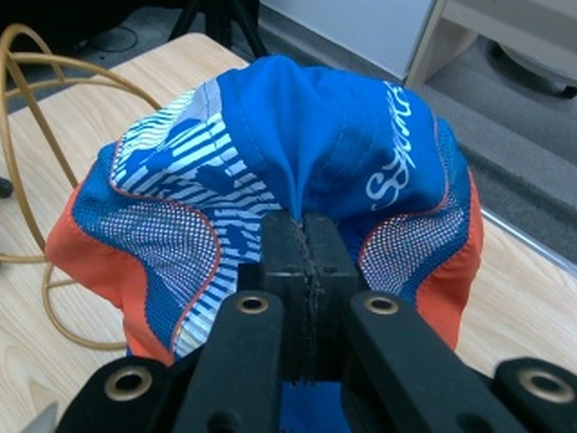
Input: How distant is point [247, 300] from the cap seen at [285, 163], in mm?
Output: 56
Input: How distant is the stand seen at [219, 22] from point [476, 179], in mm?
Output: 1109
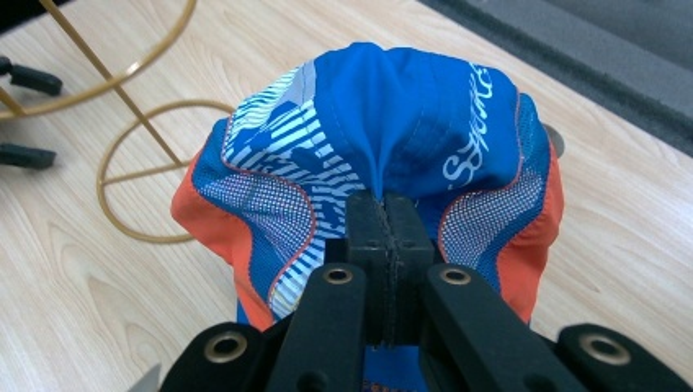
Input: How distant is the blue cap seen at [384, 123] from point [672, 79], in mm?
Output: 1535
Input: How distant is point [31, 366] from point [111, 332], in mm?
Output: 59
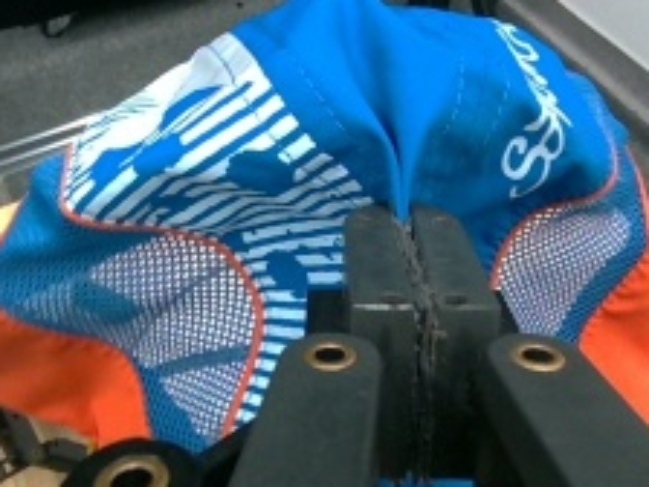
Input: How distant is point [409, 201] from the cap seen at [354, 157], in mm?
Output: 14
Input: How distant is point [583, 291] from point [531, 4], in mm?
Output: 1701
